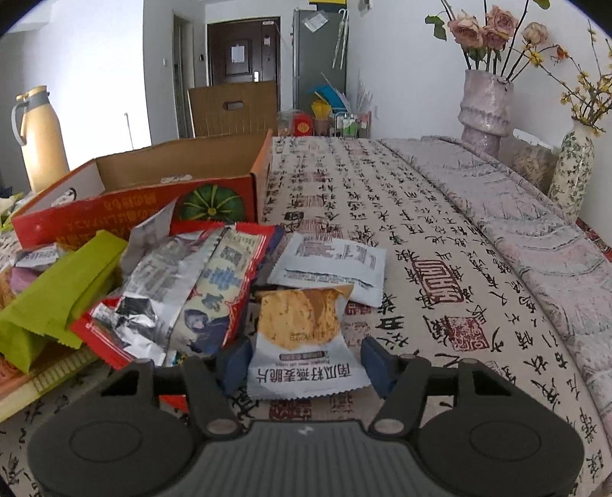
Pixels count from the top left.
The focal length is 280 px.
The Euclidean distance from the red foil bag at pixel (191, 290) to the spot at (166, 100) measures 11.1ft.
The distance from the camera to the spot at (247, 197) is 0.7ft.
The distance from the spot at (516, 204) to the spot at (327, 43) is 9.6ft.
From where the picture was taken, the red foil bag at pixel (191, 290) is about 0.5ft away.
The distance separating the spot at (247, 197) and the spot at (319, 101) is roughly 8.9ft.
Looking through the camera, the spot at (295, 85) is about 8.3ft away.
